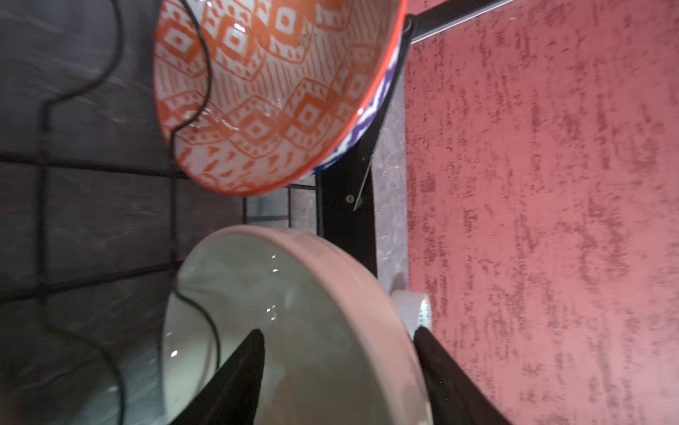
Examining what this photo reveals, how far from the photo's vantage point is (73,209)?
93 millimetres

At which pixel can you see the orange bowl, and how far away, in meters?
[276, 92], 0.136 meters

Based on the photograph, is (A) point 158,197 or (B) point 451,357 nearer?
(B) point 451,357

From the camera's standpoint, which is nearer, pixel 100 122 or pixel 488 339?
pixel 100 122

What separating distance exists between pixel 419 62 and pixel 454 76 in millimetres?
92

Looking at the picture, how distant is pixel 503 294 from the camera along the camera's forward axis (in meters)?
0.432

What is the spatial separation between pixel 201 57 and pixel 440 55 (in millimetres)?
564

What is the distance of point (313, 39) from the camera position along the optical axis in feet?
0.415

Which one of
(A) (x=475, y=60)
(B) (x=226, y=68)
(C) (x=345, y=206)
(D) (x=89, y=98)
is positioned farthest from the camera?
(A) (x=475, y=60)

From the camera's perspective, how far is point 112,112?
105 mm

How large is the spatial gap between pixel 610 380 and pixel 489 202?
292 millimetres

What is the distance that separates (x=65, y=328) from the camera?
0.090 m

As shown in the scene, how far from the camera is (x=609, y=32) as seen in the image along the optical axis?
0.386 meters

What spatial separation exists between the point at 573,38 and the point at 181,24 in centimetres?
59.7

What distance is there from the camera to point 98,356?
9.7 centimetres

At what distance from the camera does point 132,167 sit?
0.360ft

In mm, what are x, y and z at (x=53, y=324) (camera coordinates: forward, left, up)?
(88, 104, -41)

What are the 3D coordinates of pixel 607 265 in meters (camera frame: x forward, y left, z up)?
(0.365, -0.417, -0.084)
